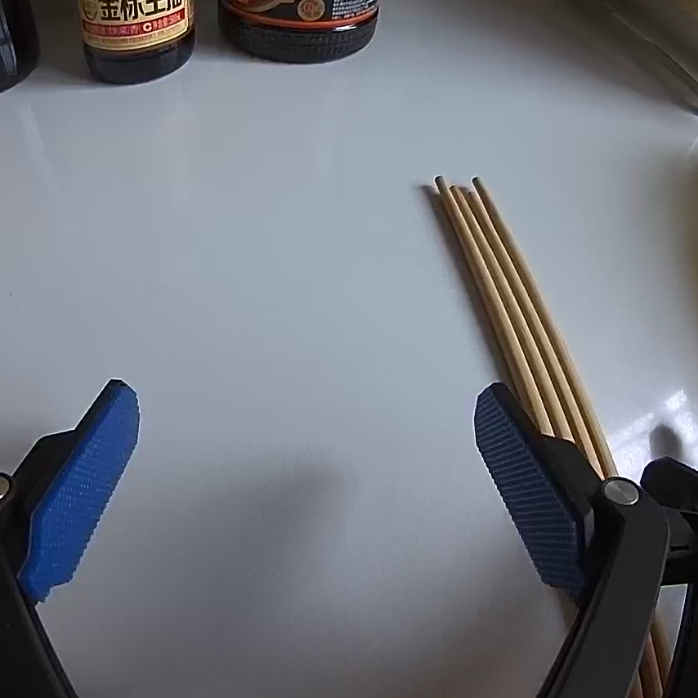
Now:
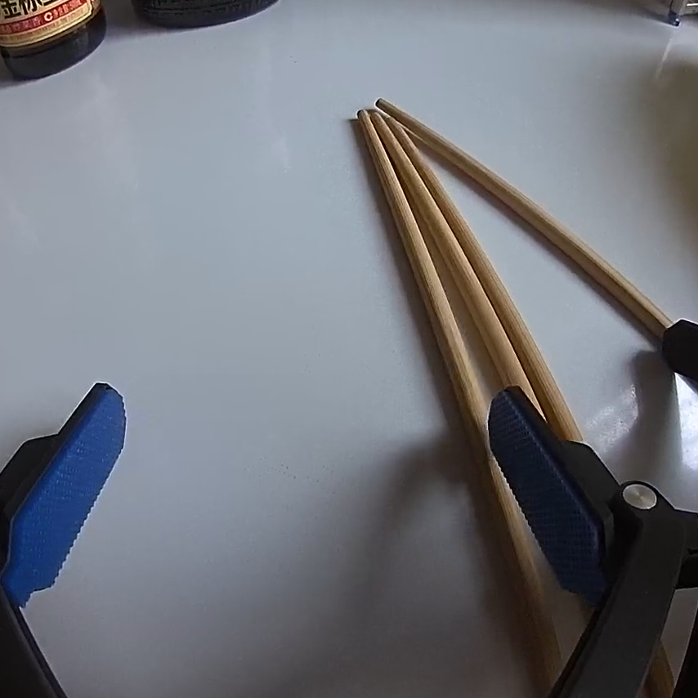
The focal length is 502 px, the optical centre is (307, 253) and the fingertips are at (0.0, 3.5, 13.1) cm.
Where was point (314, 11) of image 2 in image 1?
[397, 65]
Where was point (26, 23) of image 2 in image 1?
[123, 29]
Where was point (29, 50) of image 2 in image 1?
[120, 56]
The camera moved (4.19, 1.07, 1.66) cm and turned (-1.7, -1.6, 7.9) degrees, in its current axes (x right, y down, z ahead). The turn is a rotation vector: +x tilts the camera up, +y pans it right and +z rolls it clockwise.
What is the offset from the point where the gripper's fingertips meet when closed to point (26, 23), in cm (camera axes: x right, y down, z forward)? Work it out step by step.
Match in image 1: (123, 29)
Lens distortion: too large to triangulate
Depth by eye ≈ 21.0 cm
Right of the camera ≈ -14.6 cm
Down from the camera ≈ -11.9 cm
Offset = (right, down, depth) - fingertips = (-14.6, -11.9, 21.0) - (0.0, 3.5, 13.1) = (-14.6, -15.4, 7.9) cm
Would closing now pinch that exact spot? no
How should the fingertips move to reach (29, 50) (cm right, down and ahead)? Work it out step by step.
Match in image 1: (120, 56)
Lens distortion: too large to triangulate
Depth by eye ≈ 22.3 cm
Right of the camera ≈ -14.9 cm
Down from the camera ≈ -10.9 cm
Offset = (right, down, depth) - fingertips = (-14.9, -10.9, 22.3) - (0.0, 3.5, 13.1) = (-14.9, -14.4, 9.2) cm
Would closing now pinch that exact spot? no
